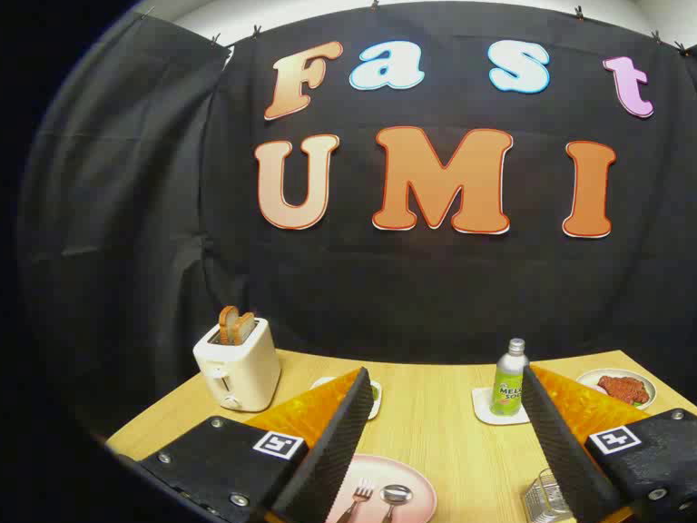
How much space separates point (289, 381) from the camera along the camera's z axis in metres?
0.621

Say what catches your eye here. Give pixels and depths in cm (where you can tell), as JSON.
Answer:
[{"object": "pink plate", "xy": [416, 497]}, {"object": "cream toaster", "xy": [237, 363], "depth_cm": 46.7}, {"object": "wooden table", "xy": [438, 438], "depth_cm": 40.7}, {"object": "small white dish", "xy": [618, 383], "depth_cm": 36.0}, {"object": "wire cutlery holder", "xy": [544, 499]}, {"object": "silver cap", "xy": [517, 346], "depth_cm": 39.6}]

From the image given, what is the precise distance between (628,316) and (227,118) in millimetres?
1470

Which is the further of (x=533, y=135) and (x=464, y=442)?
(x=533, y=135)

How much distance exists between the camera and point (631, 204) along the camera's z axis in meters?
0.501

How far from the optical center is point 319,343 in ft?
2.870

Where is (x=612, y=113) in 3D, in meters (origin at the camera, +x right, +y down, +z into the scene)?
(0.670, -0.478, 0.467)

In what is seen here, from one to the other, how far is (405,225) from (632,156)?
0.679m

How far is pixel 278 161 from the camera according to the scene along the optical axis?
81.6cm

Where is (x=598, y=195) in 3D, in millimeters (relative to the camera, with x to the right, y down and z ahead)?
(613, -195, 535)

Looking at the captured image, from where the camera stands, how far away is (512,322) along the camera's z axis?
0.669 m

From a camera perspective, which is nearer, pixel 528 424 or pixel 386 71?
pixel 528 424

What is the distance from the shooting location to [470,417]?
1.460ft

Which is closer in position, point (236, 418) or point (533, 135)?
point (236, 418)

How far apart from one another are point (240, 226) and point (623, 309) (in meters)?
1.180

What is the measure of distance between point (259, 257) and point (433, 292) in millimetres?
531

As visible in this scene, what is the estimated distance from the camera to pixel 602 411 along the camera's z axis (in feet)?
0.214

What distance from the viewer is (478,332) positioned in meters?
0.704
